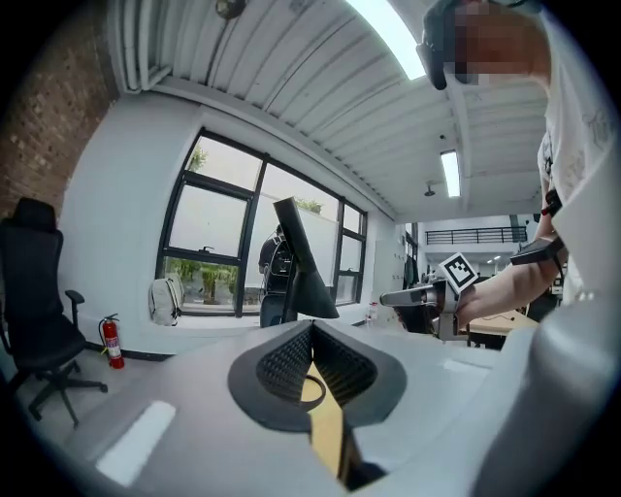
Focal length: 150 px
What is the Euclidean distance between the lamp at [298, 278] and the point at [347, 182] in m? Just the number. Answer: 2.69
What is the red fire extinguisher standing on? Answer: The fire extinguisher is standing on the floor.
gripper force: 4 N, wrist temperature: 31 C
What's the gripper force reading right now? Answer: The gripper force reads 4 N.
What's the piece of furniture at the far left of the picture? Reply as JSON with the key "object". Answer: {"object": "black office chair"}
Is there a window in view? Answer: Yes, there's a large dark-framed window in the back wall.
